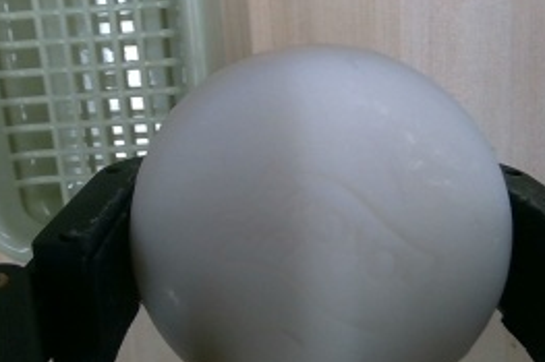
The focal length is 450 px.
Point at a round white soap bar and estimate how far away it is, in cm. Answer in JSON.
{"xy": [320, 228], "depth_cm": 6.6}
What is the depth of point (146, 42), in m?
0.15
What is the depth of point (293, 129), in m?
0.07
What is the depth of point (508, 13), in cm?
16.5
